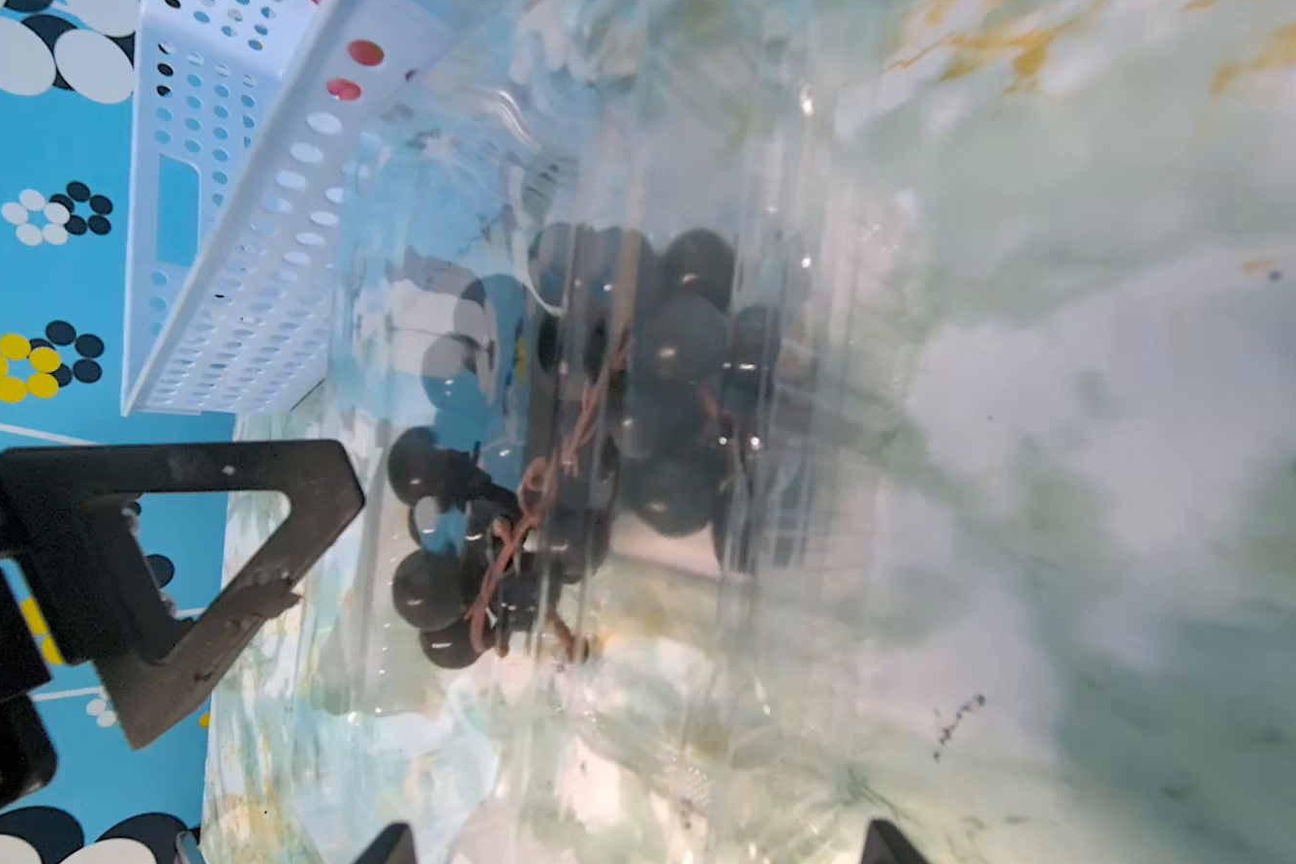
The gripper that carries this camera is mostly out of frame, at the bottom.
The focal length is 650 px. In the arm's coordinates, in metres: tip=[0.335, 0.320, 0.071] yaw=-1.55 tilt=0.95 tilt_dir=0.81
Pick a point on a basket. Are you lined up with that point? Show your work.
Basket: at (236, 251)
Spot straight below the gripper: (824, 778)
Gap right in the picture: about -0.180 m
Gap up in the picture: about 0.148 m
Picture right, in the arm's axes = (cos(yaw), sin(yaw)) = (cos(-1.55), sin(-1.55)) = (0.021, -1.000)
Picture up, in the arm's axes = (-sin(yaw), cos(yaw)) = (1.000, 0.021)
Move = gap right * picture right + gap up * picture up = -0.180 * (0.021, -1.000) + 0.148 * (1.000, 0.021) = (0.144, 0.183) m
New position = tip + move = (0.335, 0.320) + (0.144, 0.183) = (0.479, 0.503) m
Distance to move = sqrt(0.144^2 + 0.183^2) = 0.233 m
Lined up (within 0.02 m)? 0.233 >= 0.02, so no
